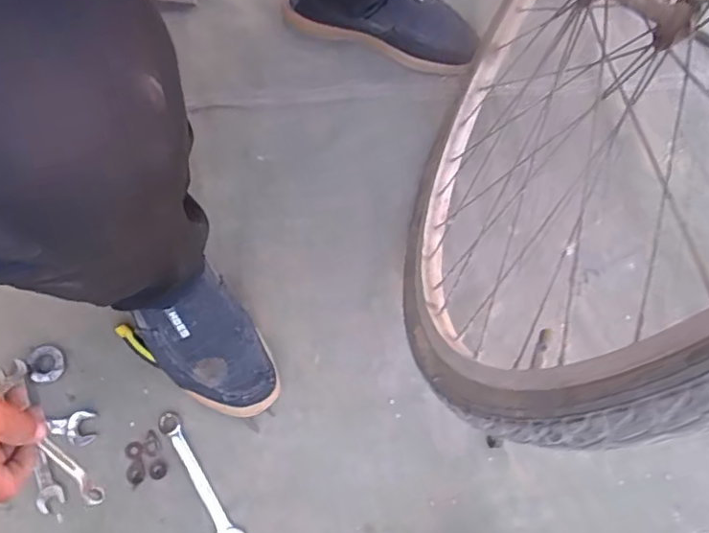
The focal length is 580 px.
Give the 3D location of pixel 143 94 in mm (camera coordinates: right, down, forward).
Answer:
(-76, -62, 202)

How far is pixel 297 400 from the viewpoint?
0.621m

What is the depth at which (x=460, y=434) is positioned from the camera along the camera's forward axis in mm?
620

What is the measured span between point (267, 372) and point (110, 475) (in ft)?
0.627

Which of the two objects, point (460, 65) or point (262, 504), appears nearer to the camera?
point (262, 504)

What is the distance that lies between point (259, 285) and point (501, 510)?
34.5cm

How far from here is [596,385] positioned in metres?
0.289

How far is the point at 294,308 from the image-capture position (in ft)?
2.187

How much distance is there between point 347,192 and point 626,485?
0.431 m

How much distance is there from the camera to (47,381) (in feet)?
1.971

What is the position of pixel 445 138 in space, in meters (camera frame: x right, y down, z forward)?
(0.105, -0.154, 0.705)

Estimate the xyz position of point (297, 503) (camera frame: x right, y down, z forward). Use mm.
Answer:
(-60, 238, 588)

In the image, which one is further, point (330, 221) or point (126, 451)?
point (330, 221)

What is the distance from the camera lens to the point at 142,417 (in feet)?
1.986

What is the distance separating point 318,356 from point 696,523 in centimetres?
40.1

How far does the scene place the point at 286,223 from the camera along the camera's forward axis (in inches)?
27.98

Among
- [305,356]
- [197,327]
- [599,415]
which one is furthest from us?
[305,356]

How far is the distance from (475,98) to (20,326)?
1.917 ft

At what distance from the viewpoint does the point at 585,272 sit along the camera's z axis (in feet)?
2.243

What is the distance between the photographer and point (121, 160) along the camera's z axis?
0.201 metres

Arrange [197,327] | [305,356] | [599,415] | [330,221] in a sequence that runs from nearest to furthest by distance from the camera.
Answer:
[599,415]
[197,327]
[305,356]
[330,221]

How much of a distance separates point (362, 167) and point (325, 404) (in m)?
0.291

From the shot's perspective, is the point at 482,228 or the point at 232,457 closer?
the point at 232,457
